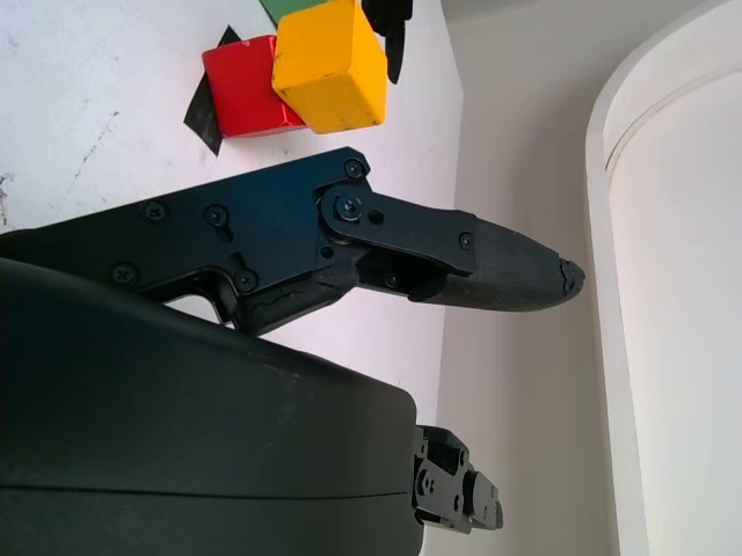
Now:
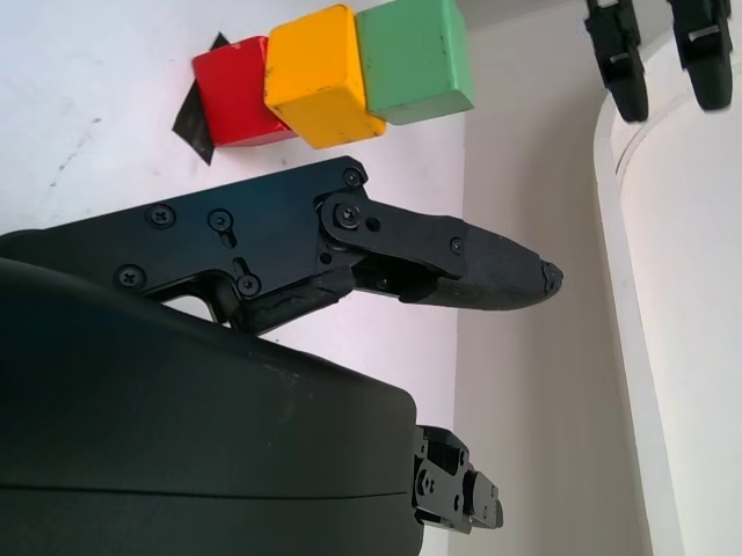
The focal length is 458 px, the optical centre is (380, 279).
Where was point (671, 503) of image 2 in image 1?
[638, 485]
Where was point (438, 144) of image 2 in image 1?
[434, 132]
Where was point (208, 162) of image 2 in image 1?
[215, 153]
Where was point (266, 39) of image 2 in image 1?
[275, 38]
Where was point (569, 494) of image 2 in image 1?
[545, 475]
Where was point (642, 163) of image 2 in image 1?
[633, 159]
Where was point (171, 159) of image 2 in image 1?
[181, 150]
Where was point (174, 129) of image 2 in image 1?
[185, 121]
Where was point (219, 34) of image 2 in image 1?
[228, 27]
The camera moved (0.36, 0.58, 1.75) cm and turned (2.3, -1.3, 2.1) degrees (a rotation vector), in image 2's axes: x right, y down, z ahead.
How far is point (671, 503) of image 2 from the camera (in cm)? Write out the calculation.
Match in image 1: (638, 485)
Lens distortion: small
Corrected for the turn = (638, 485) rotated by (-2.3, 1.3, -2.1) degrees = (665, 500)
Shift in x = 665 - 671 = -6 px, too small to triangulate
Depth by eye ≈ 52.9 cm
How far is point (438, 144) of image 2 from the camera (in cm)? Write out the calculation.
Match in image 1: (434, 132)
Lens distortion: small
Corrected for the turn = (434, 132) rotated by (-2.3, 1.3, -2.1) degrees = (439, 150)
Shift in y = 150 - 144 = 6 px, too small to triangulate
Depth by eye ≈ 79.7 cm
